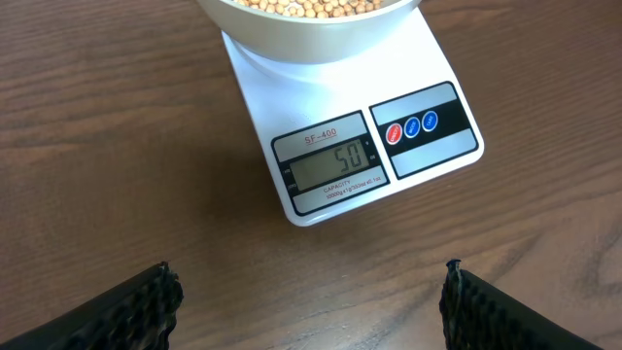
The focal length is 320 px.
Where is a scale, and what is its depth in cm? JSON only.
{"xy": [363, 122], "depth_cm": 22.1}
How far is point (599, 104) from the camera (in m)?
0.26
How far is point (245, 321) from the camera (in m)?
0.20
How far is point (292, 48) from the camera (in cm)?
16.4
